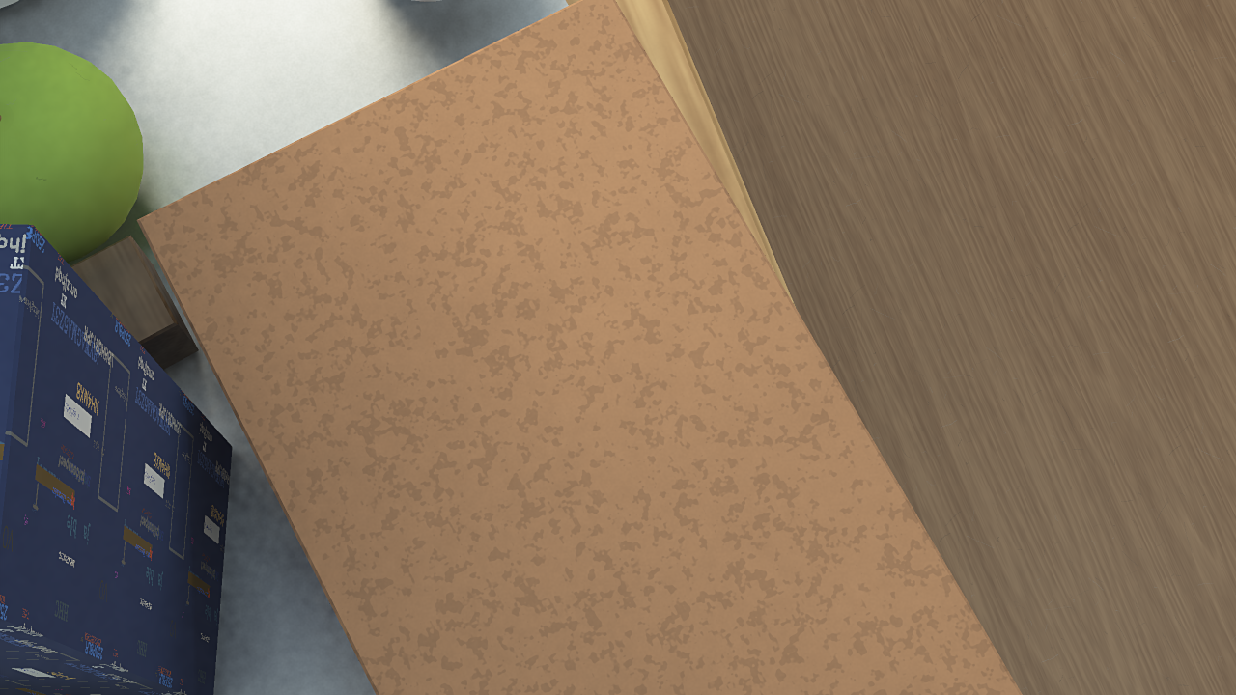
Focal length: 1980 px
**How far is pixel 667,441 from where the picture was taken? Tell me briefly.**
Seen from the camera, pixel 667,441 lies at a depth of 495 millimeters.

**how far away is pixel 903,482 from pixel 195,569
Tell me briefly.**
Going straight from pixel 195,569 to pixel 903,482 covers 990 millimeters.

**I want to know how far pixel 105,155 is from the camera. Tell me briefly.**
Pixel 105,155 is at a depth of 545 millimeters.

